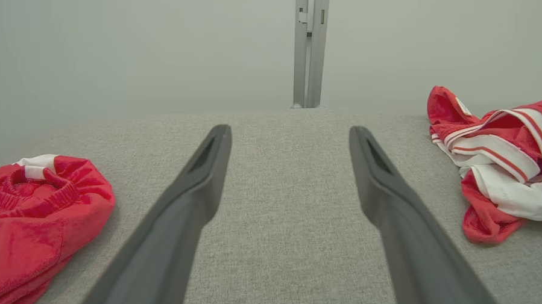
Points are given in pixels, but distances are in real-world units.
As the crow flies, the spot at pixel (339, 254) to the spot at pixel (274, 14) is 0.632 m.
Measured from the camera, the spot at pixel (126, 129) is 0.454 m away.
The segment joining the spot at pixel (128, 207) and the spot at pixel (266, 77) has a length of 0.576 m.
